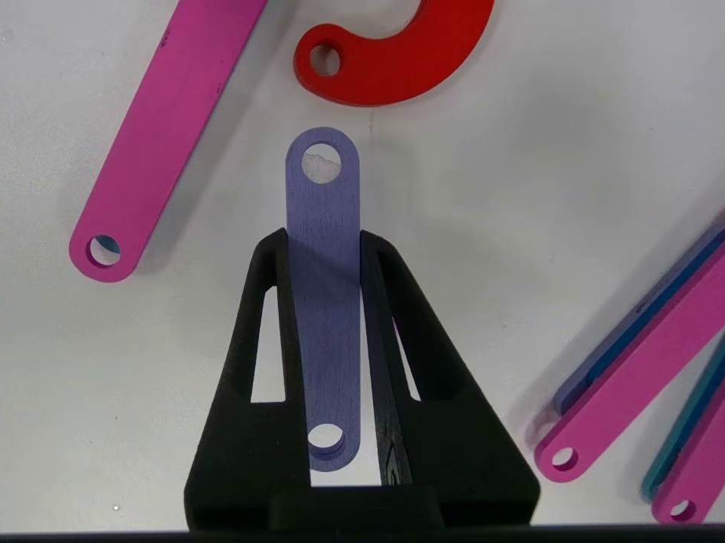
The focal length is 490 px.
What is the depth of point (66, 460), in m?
0.165
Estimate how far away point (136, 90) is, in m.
0.140
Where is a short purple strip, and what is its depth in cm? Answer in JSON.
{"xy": [322, 302], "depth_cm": 12.7}
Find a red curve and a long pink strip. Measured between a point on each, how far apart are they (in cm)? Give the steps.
Red curve: at (396, 63), depth ≈ 13.8 cm
Long pink strip: at (167, 127), depth ≈ 13.4 cm
Gap in the image plane ≈ 6.7 cm
Depth gap = 13.8 - 13.4 = 0.4 cm
Total distance = √(gap in the image plane² + depth gap²) = √(6.7² + 0.4²) = 6.7 cm
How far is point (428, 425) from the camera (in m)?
0.075
